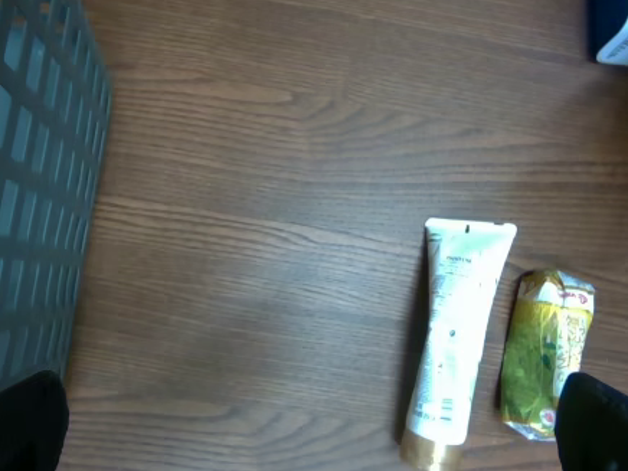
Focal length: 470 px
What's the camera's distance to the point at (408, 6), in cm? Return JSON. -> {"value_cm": 45.8}
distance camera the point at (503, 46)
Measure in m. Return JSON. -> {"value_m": 0.466}
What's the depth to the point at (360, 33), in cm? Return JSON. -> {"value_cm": 44.8}
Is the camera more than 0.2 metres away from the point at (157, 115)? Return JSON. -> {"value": true}
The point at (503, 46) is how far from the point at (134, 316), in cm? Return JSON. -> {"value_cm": 43.3}
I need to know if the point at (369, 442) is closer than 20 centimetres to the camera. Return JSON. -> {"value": false}
